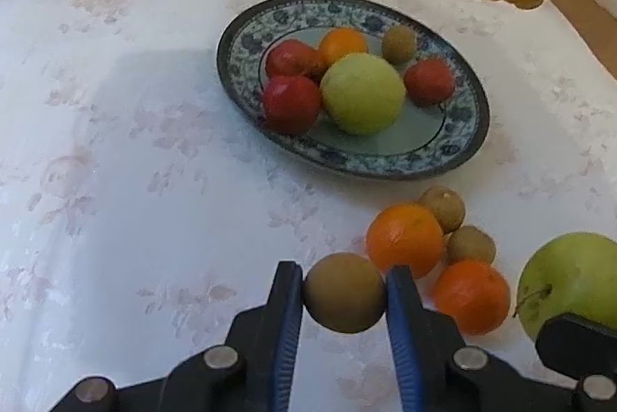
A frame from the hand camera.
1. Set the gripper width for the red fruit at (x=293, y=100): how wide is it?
3.0 cm
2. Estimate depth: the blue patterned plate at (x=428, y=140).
25.6 cm
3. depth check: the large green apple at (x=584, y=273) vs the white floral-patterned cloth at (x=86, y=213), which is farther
the white floral-patterned cloth
